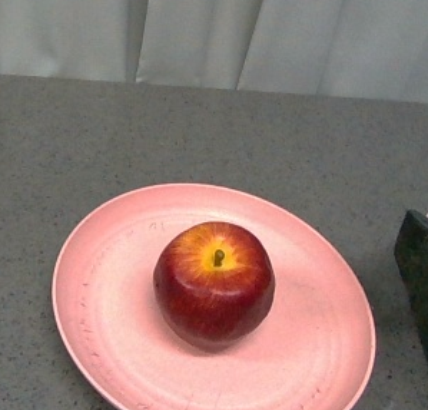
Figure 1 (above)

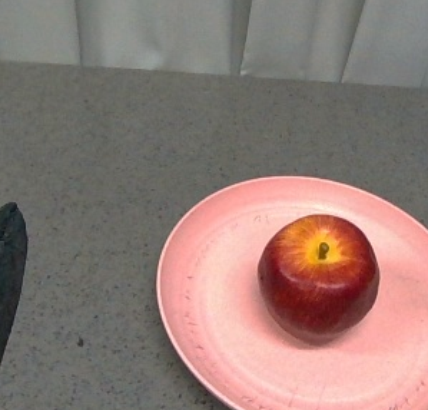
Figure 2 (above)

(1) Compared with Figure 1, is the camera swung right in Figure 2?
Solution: no
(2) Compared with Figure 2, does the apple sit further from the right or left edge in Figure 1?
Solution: right
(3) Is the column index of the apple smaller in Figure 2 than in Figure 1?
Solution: no
